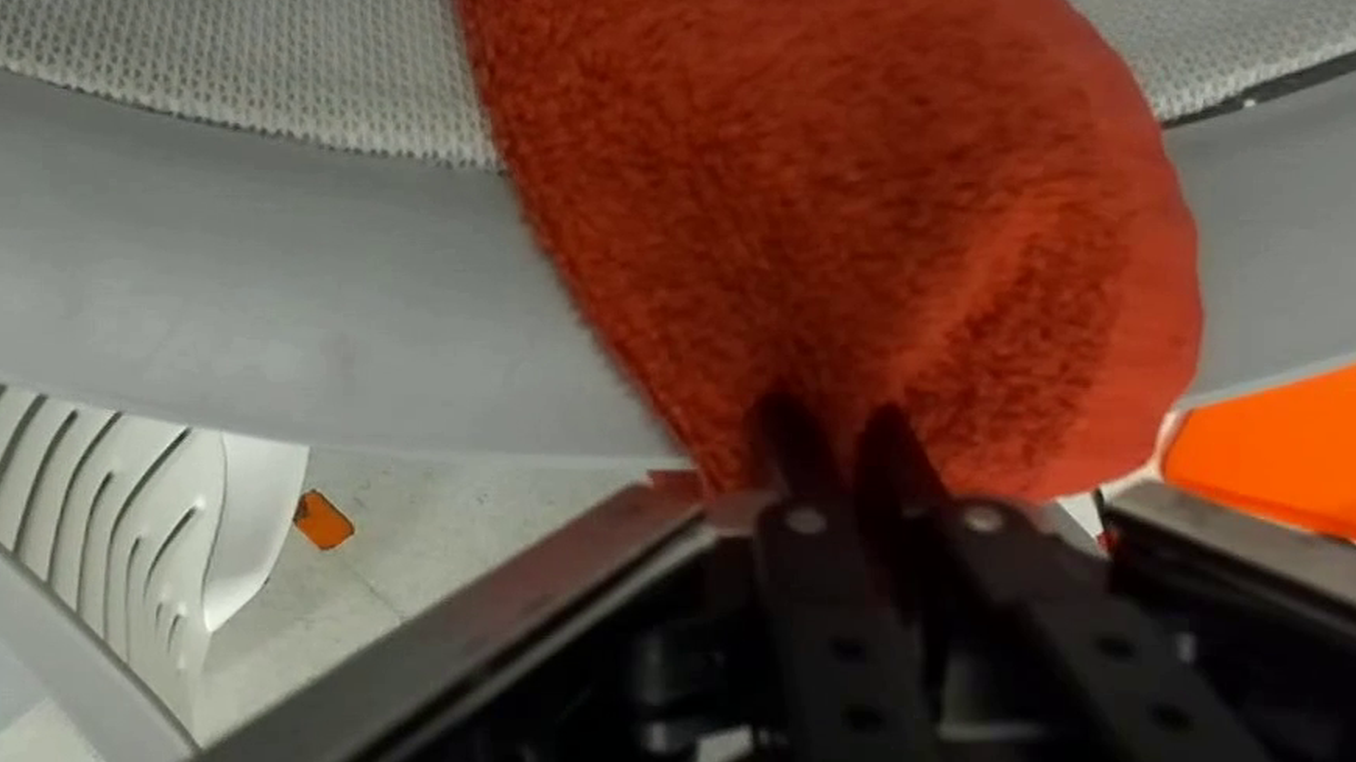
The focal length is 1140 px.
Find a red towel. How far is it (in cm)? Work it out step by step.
Position in the image: (823, 125)
Opposite edges: (525, 212), (1092, 29)
Size in the image = √((1092 − 525)² + (212 − 29)²) = 596 px
Real size ≈ 9.1 cm
Distance from the camera = focal length × real size ÷ size in the image = 1140 × 9.1 ÷ 596 = 17.4 cm
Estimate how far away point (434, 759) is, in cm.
9.1
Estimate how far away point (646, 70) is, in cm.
17.6
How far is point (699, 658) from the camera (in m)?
0.115
